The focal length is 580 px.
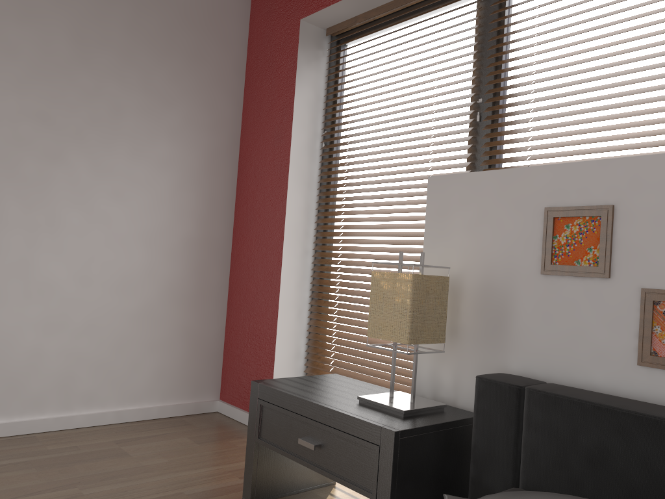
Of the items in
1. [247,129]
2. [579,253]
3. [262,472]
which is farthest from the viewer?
[247,129]

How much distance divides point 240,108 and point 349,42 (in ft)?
2.40

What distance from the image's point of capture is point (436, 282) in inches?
70.1

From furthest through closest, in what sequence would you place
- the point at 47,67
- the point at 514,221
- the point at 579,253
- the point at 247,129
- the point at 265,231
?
1. the point at 247,129
2. the point at 265,231
3. the point at 47,67
4. the point at 514,221
5. the point at 579,253

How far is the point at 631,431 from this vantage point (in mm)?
1320

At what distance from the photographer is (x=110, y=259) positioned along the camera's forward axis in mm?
2837

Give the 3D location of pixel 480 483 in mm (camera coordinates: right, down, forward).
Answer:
(413, 655, 1611)

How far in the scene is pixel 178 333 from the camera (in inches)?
121

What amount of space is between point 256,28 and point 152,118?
0.82 meters

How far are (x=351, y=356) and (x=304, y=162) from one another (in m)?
1.02

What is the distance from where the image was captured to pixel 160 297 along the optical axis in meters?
3.01

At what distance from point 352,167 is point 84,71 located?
4.46 ft

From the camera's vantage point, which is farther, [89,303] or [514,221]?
[89,303]

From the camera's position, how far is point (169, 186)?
9.93 ft

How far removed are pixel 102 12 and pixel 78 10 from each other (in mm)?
110

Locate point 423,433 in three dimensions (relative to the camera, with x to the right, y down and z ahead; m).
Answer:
(0.25, 0.51, 1.60)

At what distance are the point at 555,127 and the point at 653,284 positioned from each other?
744mm

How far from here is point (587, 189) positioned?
5.37 ft

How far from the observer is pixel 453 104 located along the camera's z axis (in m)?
2.45

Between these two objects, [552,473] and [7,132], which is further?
[7,132]

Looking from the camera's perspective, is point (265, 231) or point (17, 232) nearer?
point (17, 232)

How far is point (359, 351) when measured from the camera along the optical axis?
2703 millimetres

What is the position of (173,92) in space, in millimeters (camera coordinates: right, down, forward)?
(-837, -826, 3034)
